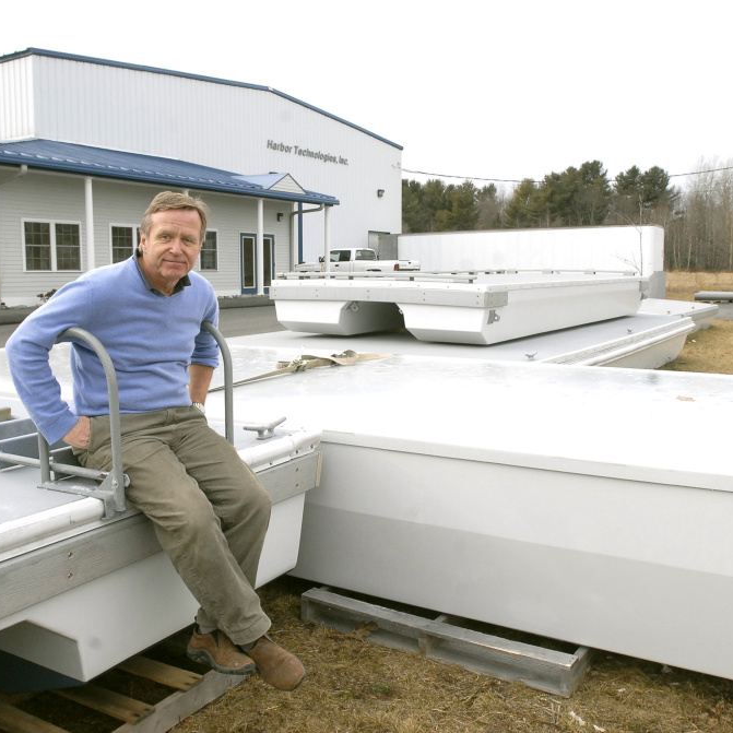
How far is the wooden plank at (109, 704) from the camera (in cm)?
247.9
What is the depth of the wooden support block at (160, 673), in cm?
265.8
